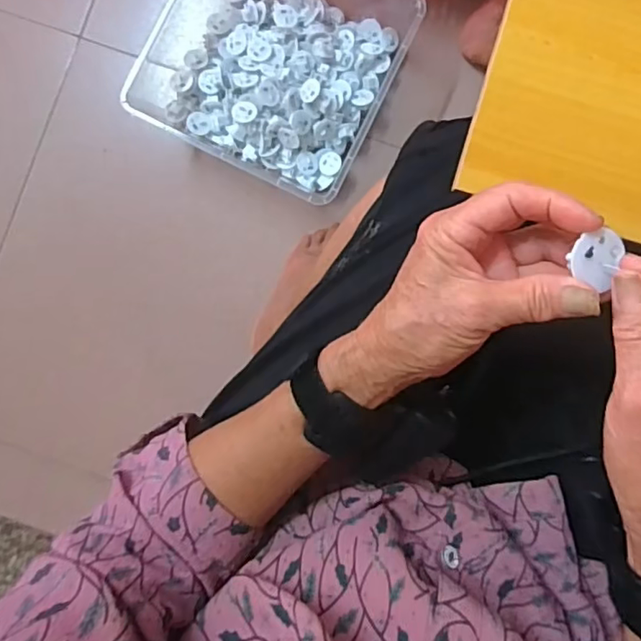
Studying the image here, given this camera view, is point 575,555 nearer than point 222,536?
No

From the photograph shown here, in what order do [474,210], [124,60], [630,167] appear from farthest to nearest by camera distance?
[124,60] > [630,167] > [474,210]

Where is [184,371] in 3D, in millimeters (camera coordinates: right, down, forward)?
(-212, 69, 958)

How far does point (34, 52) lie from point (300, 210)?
0.803 m

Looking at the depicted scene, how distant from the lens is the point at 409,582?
0.342 m

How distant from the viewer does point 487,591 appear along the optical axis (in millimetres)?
389

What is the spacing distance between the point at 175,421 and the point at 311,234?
0.468 metres

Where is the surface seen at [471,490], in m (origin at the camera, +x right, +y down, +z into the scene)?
(0.113, 0.119, 0.437)

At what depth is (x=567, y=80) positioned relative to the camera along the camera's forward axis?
321 mm

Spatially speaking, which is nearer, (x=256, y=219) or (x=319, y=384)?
(x=319, y=384)

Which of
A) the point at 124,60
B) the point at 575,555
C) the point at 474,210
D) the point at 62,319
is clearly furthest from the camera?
the point at 62,319

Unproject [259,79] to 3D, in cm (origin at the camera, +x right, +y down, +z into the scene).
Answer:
(-8.1, -33.1, 73.6)

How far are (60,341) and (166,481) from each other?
66.9cm

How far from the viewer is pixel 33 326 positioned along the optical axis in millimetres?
935

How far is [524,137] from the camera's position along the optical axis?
0.329m

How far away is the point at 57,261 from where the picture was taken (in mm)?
907

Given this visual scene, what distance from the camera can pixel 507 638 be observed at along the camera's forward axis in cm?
32.9

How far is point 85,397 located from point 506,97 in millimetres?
836

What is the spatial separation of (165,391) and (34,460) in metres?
0.222

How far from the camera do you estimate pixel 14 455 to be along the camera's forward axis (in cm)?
97.1

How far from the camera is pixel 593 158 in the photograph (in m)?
0.329

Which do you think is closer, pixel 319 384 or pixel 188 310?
pixel 319 384

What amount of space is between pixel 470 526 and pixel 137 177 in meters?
0.690
